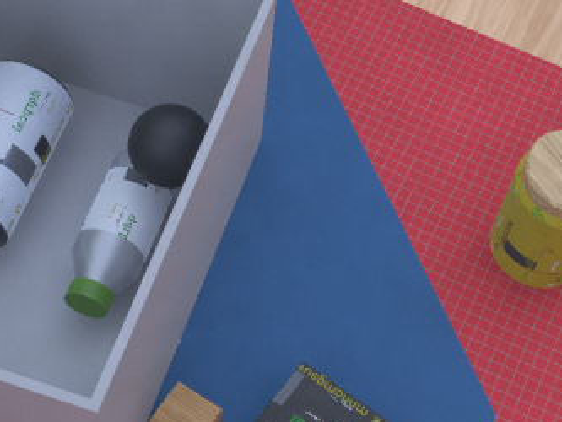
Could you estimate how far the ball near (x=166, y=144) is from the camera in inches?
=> about 34.6 in
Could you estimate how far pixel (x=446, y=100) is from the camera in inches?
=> about 40.8 in
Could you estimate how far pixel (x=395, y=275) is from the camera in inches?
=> about 37.6 in
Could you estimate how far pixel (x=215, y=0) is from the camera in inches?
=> about 34.5 in
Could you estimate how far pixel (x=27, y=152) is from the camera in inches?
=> about 36.1 in
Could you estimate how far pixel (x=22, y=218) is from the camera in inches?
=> about 37.5 in
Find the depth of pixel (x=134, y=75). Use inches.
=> about 38.4 in
